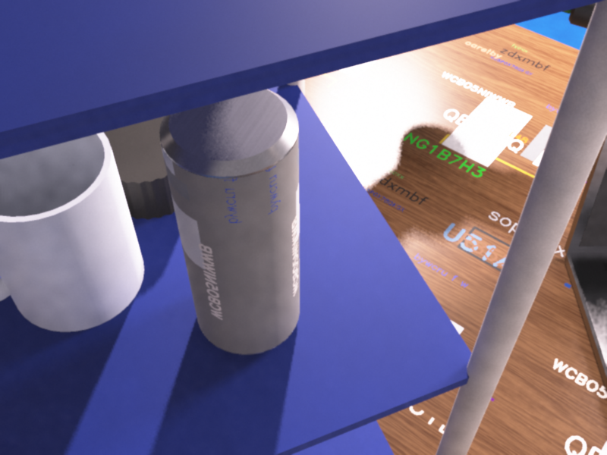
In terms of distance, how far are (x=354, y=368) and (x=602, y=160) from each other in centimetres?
35.2

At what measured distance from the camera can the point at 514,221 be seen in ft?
2.313

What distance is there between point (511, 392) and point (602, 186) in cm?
19.4

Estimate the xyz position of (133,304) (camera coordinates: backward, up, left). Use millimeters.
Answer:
(-375, -41, 90)

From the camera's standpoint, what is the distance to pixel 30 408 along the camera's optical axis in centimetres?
33.7

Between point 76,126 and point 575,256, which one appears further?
point 575,256

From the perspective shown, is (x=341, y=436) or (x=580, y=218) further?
(x=580, y=218)

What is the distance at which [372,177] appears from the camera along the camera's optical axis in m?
0.743

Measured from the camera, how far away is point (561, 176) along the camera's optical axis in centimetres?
23.5

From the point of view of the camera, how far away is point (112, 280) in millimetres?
353

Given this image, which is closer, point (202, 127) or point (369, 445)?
point (202, 127)

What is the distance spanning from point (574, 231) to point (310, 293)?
0.362m

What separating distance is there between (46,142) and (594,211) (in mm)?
571

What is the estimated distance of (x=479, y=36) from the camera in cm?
90.5

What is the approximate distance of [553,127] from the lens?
0.229 metres

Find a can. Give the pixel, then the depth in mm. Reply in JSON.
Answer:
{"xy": [238, 216], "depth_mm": 272}

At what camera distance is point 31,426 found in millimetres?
331

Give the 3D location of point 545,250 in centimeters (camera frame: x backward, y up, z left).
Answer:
(-26.4, -0.9, -9.0)
